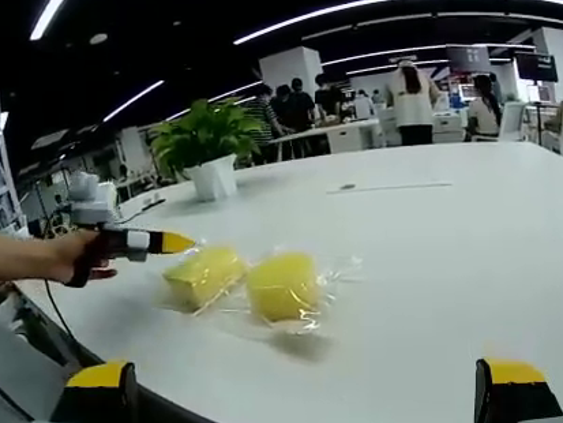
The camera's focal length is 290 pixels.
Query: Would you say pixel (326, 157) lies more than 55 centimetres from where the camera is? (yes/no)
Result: yes
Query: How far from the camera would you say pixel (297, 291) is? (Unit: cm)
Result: ~27.1 centimetres
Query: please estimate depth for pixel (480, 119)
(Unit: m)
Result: ~2.150 metres
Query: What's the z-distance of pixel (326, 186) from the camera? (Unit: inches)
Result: ~29.2 inches
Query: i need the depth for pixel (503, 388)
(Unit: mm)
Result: ~56 millimetres
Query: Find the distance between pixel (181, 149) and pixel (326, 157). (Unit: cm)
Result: ~60.3 centimetres
